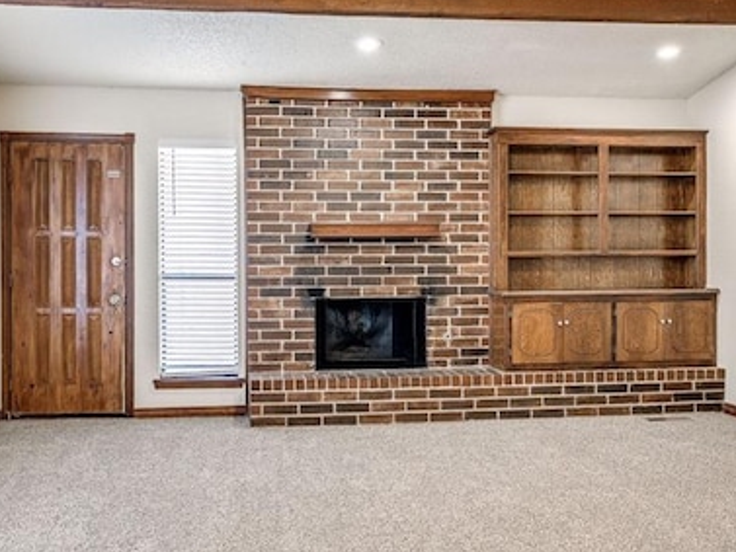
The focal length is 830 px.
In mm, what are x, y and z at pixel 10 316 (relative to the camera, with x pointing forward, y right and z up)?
(6149, -2591, -304)

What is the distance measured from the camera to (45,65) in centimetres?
582

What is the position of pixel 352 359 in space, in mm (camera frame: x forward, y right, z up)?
(6286, -115, -642)

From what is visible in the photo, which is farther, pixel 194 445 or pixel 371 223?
pixel 371 223

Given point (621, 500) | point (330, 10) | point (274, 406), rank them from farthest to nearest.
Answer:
point (274, 406) > point (330, 10) > point (621, 500)

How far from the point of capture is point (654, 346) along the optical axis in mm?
6181

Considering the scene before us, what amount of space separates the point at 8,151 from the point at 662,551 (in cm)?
523

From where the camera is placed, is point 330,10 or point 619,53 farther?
point 619,53

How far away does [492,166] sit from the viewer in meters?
6.39

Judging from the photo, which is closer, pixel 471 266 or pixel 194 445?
pixel 194 445

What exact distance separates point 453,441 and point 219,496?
67.4 inches

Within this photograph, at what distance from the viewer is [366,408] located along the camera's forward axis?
18.8ft

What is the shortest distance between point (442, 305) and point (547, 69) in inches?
74.7

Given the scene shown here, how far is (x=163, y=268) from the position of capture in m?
6.22

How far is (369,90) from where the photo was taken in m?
6.29

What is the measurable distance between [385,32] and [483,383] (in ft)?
8.13

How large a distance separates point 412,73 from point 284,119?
1015 mm

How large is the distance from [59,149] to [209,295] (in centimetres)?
151

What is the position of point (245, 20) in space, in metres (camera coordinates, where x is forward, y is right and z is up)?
(5.15, -0.74, 1.55)

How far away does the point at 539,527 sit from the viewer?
127 inches

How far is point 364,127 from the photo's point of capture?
6.31m

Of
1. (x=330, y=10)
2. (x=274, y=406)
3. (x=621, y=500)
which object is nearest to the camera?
(x=621, y=500)

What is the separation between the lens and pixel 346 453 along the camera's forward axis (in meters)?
4.72
